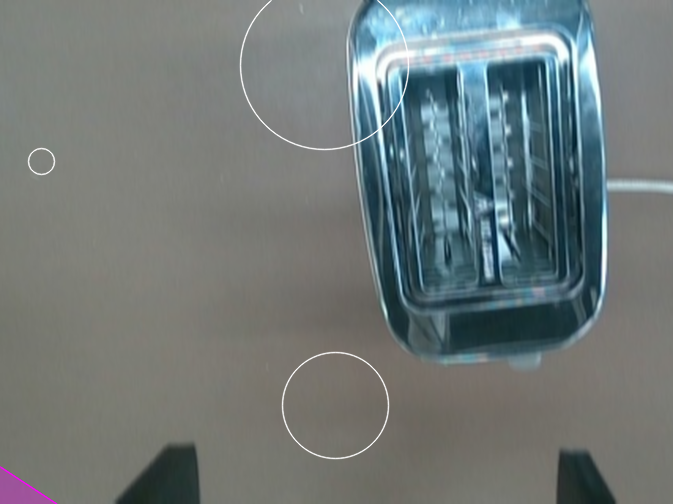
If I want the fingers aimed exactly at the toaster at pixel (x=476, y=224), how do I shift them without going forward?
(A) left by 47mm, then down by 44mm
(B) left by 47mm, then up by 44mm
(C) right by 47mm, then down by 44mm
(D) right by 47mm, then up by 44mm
(D)
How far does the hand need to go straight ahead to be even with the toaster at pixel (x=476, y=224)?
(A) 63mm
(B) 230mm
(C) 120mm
(B)
